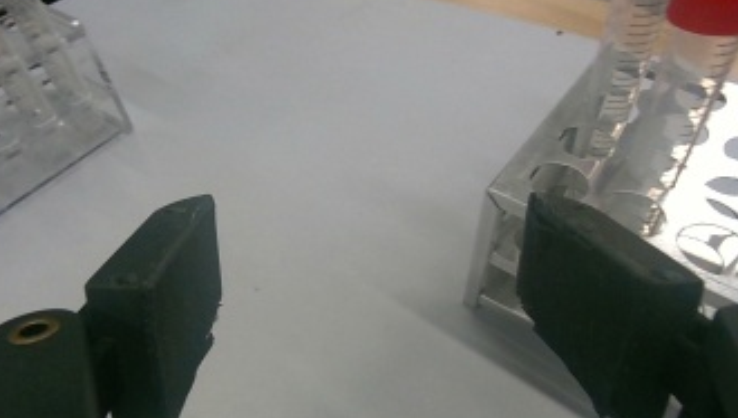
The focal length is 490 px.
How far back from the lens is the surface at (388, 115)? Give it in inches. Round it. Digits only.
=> 12
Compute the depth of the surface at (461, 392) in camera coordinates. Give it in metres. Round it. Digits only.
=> 0.19
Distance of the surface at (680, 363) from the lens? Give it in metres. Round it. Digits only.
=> 0.07
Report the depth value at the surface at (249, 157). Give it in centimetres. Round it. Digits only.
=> 28
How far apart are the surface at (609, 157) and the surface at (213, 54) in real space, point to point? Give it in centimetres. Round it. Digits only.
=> 29
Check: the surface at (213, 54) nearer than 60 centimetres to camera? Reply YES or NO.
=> YES.
